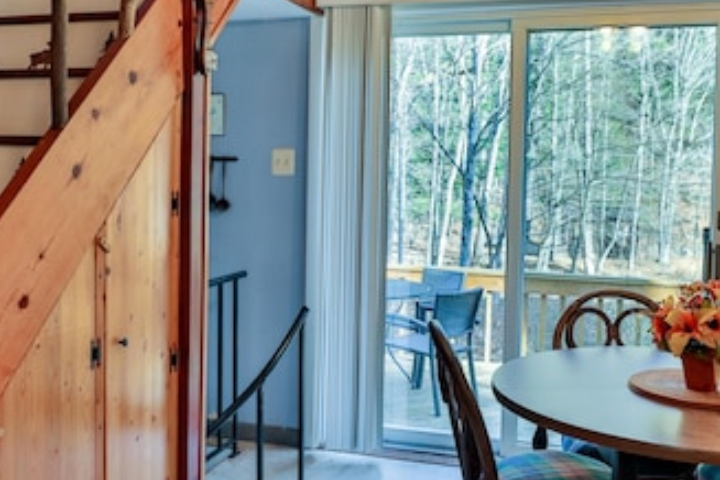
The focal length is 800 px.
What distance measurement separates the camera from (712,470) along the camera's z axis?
2548 millimetres

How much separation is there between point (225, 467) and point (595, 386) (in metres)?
2.13

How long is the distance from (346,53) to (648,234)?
162 cm

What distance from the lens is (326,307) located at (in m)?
3.90

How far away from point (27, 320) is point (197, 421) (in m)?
0.92

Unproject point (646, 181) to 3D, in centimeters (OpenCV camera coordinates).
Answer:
(128, -26, 361)

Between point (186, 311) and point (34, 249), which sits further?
point (186, 311)

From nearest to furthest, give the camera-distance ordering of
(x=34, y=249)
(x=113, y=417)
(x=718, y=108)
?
(x=34, y=249), (x=113, y=417), (x=718, y=108)

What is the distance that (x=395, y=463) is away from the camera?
3834 millimetres

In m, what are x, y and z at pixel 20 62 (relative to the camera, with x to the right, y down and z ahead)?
(-1.17, -0.61, 2.70)

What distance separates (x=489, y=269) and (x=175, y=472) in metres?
1.82

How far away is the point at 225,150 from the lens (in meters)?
4.05

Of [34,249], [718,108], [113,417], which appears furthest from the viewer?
[718,108]

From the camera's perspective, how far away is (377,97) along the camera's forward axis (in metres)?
3.79

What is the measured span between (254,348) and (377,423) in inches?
28.5

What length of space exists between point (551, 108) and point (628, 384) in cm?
173

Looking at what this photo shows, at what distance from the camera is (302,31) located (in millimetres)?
3883

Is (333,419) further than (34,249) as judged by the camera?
Yes

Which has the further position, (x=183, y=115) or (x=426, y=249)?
(x=426, y=249)

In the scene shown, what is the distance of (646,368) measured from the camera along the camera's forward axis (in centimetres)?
249

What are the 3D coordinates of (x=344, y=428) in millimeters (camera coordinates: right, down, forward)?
(-78, 922, 3954)

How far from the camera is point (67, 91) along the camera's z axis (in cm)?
213

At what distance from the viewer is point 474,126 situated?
12.6 ft
